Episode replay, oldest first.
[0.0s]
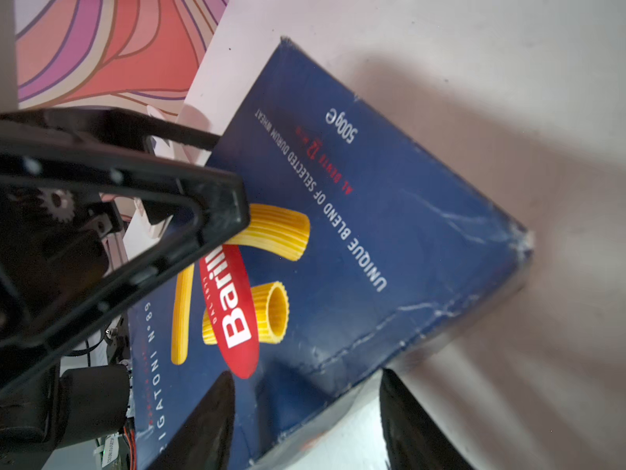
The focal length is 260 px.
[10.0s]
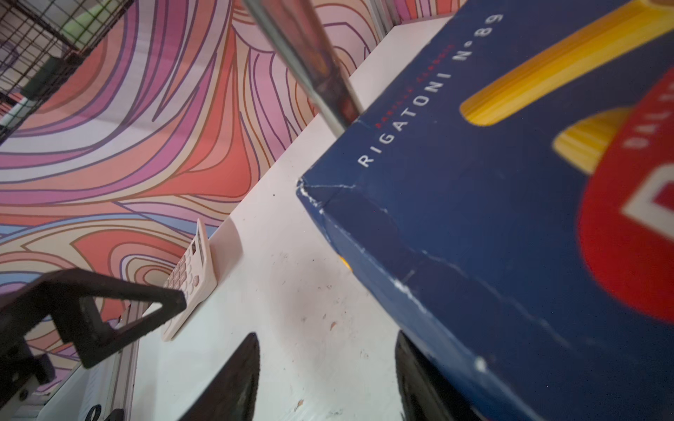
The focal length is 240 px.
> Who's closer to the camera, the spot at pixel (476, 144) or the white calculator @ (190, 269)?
spot at pixel (476, 144)
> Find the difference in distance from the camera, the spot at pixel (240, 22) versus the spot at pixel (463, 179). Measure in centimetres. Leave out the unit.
32.1
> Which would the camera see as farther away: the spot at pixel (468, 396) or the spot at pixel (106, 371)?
spot at pixel (106, 371)
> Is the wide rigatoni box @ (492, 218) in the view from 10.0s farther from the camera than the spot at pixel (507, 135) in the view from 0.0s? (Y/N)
N
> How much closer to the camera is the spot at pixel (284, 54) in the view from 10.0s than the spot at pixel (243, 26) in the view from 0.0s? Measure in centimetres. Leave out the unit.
20.8
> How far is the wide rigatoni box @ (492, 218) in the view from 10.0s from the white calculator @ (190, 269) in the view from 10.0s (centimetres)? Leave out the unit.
40.7
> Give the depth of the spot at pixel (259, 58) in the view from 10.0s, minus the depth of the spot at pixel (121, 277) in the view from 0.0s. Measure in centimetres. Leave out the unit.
35.2
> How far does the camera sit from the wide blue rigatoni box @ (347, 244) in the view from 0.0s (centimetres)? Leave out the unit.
8.9
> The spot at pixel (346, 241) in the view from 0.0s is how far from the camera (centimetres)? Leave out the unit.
8.9
